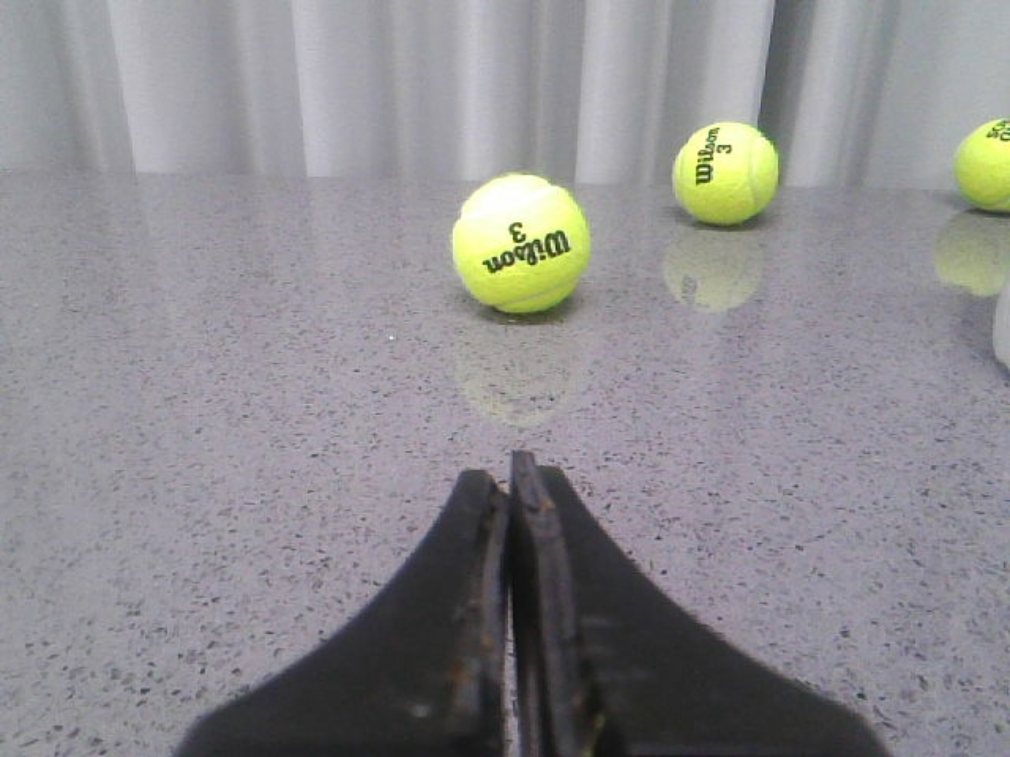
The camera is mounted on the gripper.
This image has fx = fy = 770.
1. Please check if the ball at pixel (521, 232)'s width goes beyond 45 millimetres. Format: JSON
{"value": true}
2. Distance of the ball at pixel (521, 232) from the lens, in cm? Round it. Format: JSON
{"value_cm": 36}
